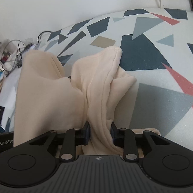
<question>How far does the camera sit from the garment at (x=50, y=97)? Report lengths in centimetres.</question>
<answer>10.9</answer>
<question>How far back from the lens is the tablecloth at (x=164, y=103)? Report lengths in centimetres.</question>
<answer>15.5</answer>
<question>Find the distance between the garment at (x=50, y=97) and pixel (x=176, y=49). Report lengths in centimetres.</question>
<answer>26.8</answer>
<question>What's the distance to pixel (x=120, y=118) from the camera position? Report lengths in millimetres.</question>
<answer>177</answer>
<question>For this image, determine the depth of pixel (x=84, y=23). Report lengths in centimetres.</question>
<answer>43.9</answer>
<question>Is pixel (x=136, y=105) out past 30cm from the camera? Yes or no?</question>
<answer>no</answer>
